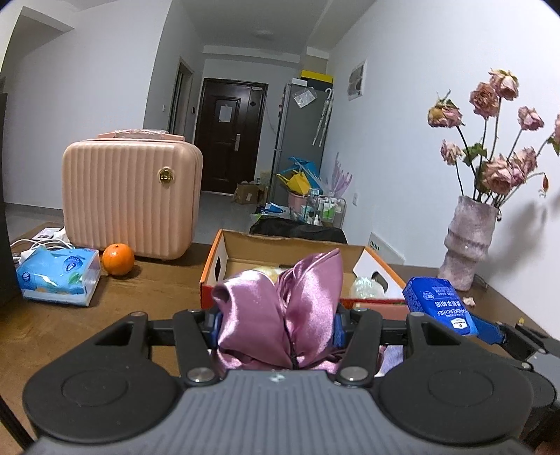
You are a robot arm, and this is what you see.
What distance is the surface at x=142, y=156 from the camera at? I'd say 40.8cm.
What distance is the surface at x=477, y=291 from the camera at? I'd say 56.2cm.
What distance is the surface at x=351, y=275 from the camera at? I'd say 56.9cm.
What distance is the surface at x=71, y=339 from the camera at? I'd say 24.1cm.
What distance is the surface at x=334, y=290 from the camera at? I'd say 12.2cm.
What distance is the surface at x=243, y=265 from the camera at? I'd say 54.0cm.
